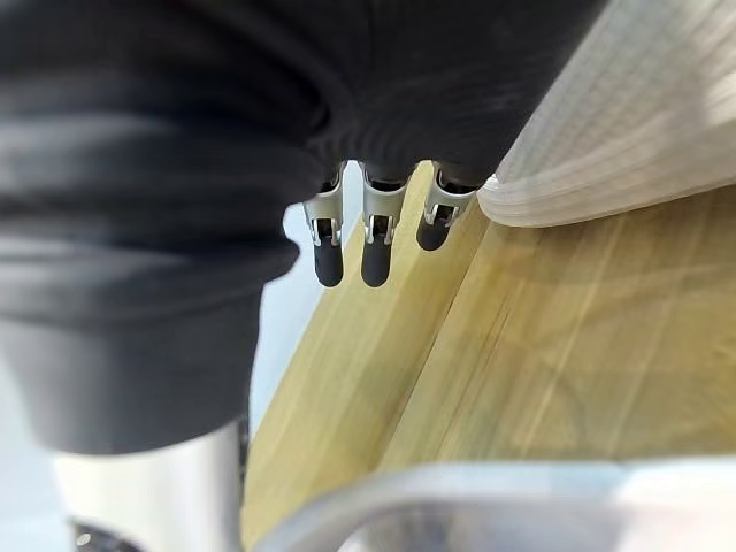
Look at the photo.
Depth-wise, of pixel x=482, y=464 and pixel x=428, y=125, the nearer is pixel x=428, y=125.
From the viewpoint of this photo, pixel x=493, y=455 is 0.132 m away.
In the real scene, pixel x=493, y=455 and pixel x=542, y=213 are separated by 0.101 m, point to point.
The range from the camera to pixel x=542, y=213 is 0.147 m.
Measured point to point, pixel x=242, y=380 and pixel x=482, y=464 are 0.111 m apart.
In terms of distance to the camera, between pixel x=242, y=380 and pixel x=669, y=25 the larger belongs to pixel x=669, y=25.
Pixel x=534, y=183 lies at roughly 0.145 m from the camera.
